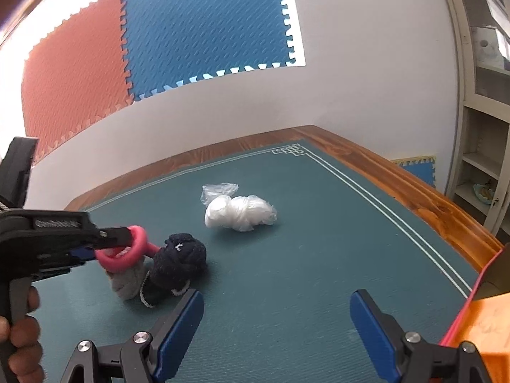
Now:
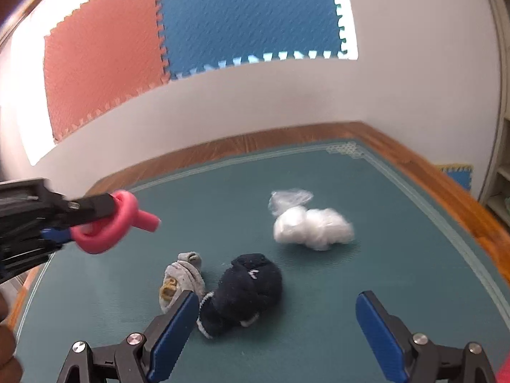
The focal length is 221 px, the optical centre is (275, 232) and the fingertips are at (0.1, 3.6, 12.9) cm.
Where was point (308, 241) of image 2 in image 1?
[233, 224]
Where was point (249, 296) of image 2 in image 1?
[173, 265]
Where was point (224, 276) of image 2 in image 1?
[158, 252]
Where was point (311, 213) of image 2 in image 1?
[234, 199]
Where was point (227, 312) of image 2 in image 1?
[159, 282]
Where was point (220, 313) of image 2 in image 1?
[155, 284]
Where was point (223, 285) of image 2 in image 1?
[156, 259]
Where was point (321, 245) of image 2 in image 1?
[244, 226]
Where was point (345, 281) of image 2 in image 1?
[265, 254]
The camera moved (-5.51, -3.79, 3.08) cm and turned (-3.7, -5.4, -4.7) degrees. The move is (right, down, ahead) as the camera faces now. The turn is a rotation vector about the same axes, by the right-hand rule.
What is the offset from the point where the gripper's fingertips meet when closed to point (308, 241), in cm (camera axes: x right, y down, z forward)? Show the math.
Match in image 1: (233, 224)
Lens distortion: small
Without the rotation = (233, 224) rotated by (3.7, 5.4, 4.7) degrees = (255, 207)
Parallax in x = 255 - 308 = -53 px
Pixels from centre = 255 - 275 = -20 px
Depth = (focal length × move right - pixels from centre × move ahead) / parallax = (221 × (-5.51) - (-20) × 3.08) / (-53) = (-1217.71 - (-61.6)) / (-53) = -1156.11 / (-53) = 21.8 cm
Right of the camera = (x - centre x) × depth / focal length = (308 - 275) × 21.8 / 221 = 3.3 cm
Down from the camera = (y - centre y) × depth / focal length = (241 - 232) × 21.8 / 221 = 0.9 cm
Offset = (right, down, depth) - fingertips = (3.3, 0.9, 21.8) - (0.1, 3.6, 12.9) = (3.2, -2.7, 8.9) cm
Would closing now pinch that exact spot? no
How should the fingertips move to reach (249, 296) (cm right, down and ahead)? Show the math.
Match in image 1: (173, 265)
Lens distortion: small
Without the rotation = (173, 265) rotated by (3.7, 5.4, 4.7) degrees = (196, 242)
Parallax in y = 242 - 296 = -54 px
Pixels from centre = 242 - 232 = 10 px
Depth = (focal length × move down - pixels from centre × move ahead) / parallax = (221 × (-3.79) - 10 × 3.08) / (-54) = (-837.59 - 30.8) / (-54) = -868.39 / (-54) = 16.1 cm
Right of the camera ≈ -2.0 cm
Down from the camera ≈ 4.8 cm
Offset = (right, down, depth) - fingertips = (-2.0, 4.8, 16.1) - (0.1, 3.6, 12.9) = (-2.1, 1.2, 3.2) cm
Would closing now pinch that exact spot? no
